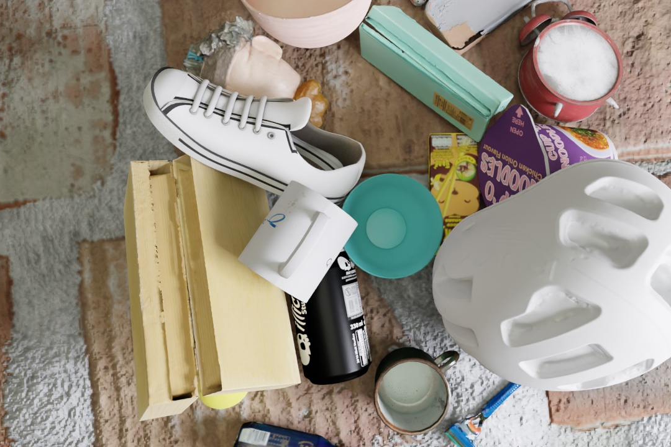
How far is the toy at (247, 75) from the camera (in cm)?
66.7
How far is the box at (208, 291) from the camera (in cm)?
60.5
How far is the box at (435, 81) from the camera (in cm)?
66.8
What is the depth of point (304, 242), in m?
0.529
